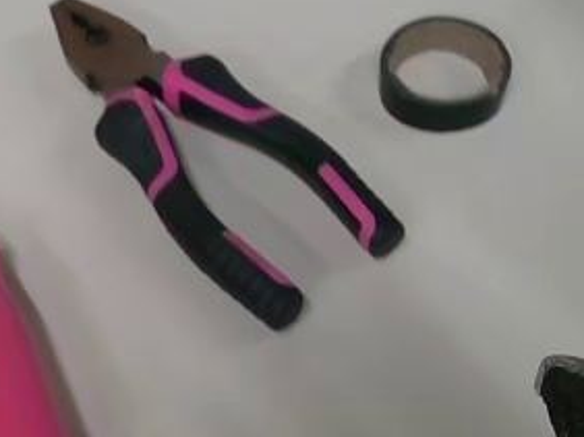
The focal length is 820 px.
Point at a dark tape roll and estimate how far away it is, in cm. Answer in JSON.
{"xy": [464, 38], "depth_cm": 27.3}
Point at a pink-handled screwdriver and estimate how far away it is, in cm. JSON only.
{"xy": [21, 417], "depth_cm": 21.0}
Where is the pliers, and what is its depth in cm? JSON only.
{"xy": [110, 54], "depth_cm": 27.7}
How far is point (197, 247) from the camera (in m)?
0.24
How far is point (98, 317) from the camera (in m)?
0.24
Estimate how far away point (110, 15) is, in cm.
28.4
